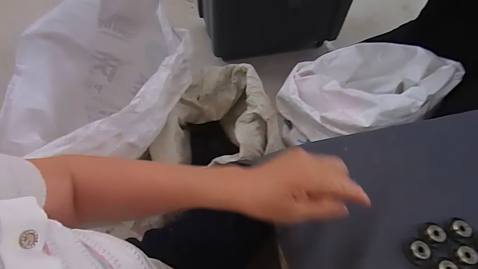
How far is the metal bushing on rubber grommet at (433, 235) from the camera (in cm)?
39.0
